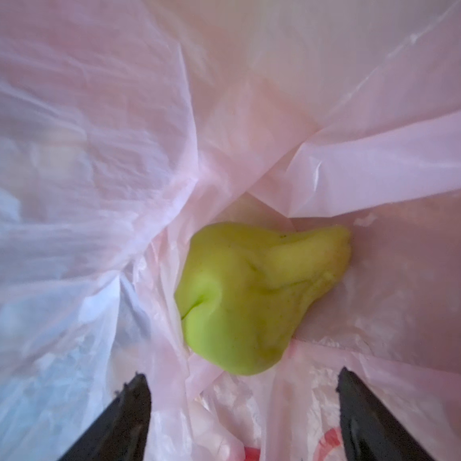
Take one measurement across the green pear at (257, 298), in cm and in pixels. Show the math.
Actual span ≈ 7.0 cm
Endpoints: (175, 296), (314, 301)
Span in the image = √((314 − 175)² + (301 − 296)²) = 139 px
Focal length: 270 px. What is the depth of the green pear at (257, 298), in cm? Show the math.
Distance from the camera = focal length × actual span / span in the image = 270 × 7.0 / 139 = 13.6 cm
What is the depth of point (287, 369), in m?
0.151
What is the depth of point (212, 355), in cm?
12.6
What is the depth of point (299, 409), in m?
0.143
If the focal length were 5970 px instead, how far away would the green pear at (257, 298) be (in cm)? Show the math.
Distance from the camera = focal length × actual span / span in the image = 5970 × 7.0 / 139 = 300.6 cm
